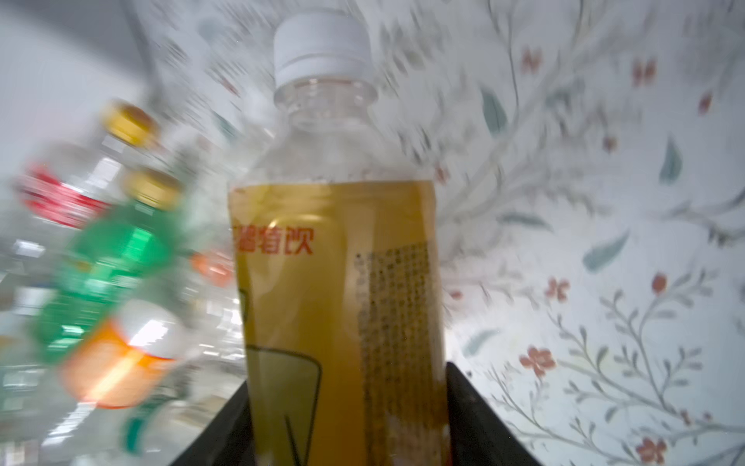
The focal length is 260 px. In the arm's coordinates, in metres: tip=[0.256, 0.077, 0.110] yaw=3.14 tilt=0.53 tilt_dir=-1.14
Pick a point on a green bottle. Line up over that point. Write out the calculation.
Green bottle: at (125, 245)
Where the gripper would land: (390, 300)
Offset right in the image ≈ -0.189 m
Offset up in the image ≈ 0.040 m
Image right, in the arm's axes = (cos(yaw), sin(yaw)) = (cos(3.14), sin(3.14)) = (-1.000, 0.002)
Image up, in the arm's axes = (-sin(yaw), cos(yaw)) = (-0.002, -1.000)
Move = offset right × image right + offset up × image up = -0.189 × (-1.000, 0.002) + 0.040 × (-0.002, -1.000) = (0.189, -0.040) m
Target = tip + move = (0.256, 0.077) + (0.189, -0.040) = (0.445, 0.037) m
Length of the move = √(0.189² + (-0.040)²) = 0.193 m
Already lined up (within 0.02 m)? 0.193 ≥ 0.02, so no
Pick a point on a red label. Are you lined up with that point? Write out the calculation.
Red label: at (50, 199)
Where the gripper would land: (390, 300)
Offset right in the image ≈ -0.240 m
Offset up in the image ≈ 0.072 m
Image right, in the arm's axes = (cos(yaw), sin(yaw)) = (cos(3.14), sin(3.14)) = (-1.000, 0.002)
Image up, in the arm's axes = (-sin(yaw), cos(yaw)) = (-0.002, -1.000)
Move = offset right × image right + offset up × image up = -0.240 × (-1.000, 0.002) + 0.072 × (-0.002, -1.000) = (0.240, -0.072) m
Target = tip + move = (0.256, 0.077) + (0.240, -0.072) = (0.496, 0.005) m
Length of the move = √(0.240² + (-0.072)²) = 0.251 m
Lined up (within 0.02 m)? 0.251 ≥ 0.02, so no
